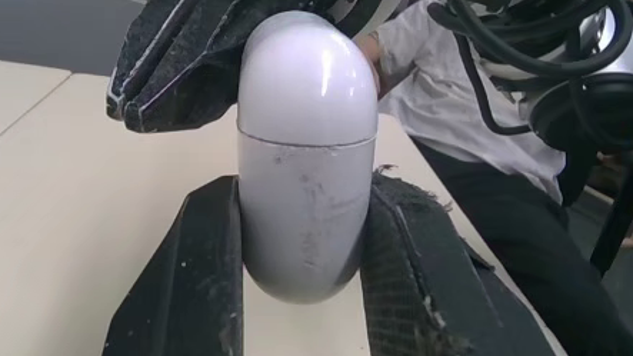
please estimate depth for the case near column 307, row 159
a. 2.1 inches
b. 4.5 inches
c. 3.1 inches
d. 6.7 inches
c
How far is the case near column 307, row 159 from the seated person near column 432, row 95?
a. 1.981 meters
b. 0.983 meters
b
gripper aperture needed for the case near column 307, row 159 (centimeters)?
2.0 centimeters
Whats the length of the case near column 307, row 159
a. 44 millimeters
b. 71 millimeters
a
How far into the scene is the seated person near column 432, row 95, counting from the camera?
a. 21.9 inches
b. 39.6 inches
b
